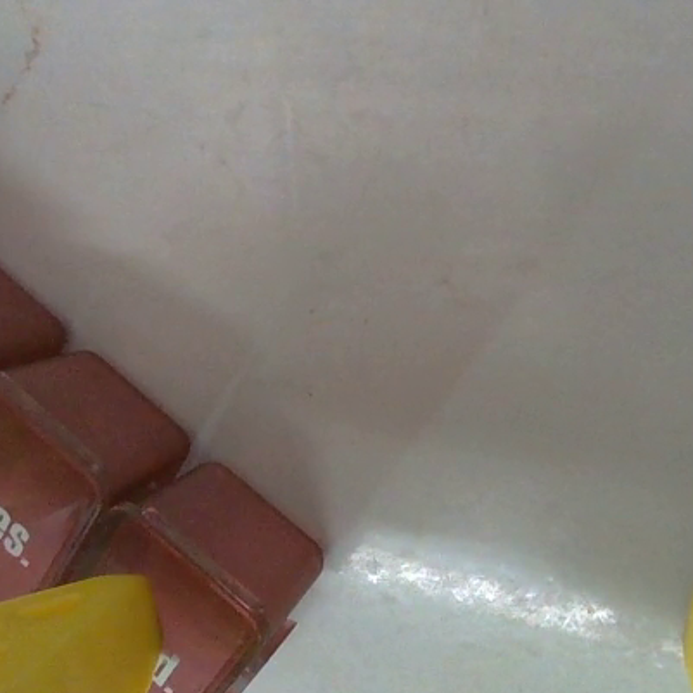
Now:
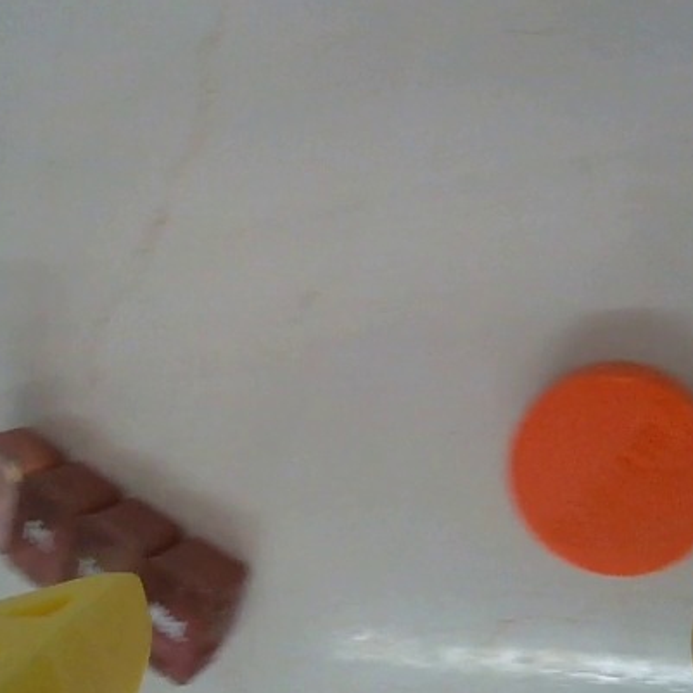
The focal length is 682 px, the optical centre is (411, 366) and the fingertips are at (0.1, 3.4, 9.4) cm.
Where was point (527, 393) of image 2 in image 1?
out of view
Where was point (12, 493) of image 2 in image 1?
out of view
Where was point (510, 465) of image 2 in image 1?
out of view
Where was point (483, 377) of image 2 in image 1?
out of view
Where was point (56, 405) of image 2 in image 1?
out of view
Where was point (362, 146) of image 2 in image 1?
out of view
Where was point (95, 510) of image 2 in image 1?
[13, 365]
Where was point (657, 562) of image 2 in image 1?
out of view
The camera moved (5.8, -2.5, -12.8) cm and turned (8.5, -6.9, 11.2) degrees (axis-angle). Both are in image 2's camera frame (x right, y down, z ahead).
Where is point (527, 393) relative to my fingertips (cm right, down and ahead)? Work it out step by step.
In image 1: out of view, so can't triangulate
Depth by eye ≈ 18.2 cm
Right of the camera = (x - centre x) · depth / focal length = (527 - 411) · 18.2 / 682 = 3.1 cm
Down from the camera = (y - centre y) · depth / focal length = (393 - 366) · 18.2 / 682 = 0.7 cm
Offset = (right, down, depth) - fingertips = (3.1, 0.7, 18.2) - (0.1, 3.4, 9.4) = (3.0, -2.7, 8.8) cm
Between the fingers? no
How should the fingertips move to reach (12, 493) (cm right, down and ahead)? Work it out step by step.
In image 1: out of view, so can't triangulate
Depth by eye ≈ 23.7 cm
Right of the camera ≈ -14.0 cm
Down from the camera ≈ 4.5 cm
Offset = (right, down, depth) - fingertips = (-14.0, 4.5, 23.7) - (0.1, 3.4, 9.4) = (-14.1, 1.1, 14.3) cm
Between the fingers? no
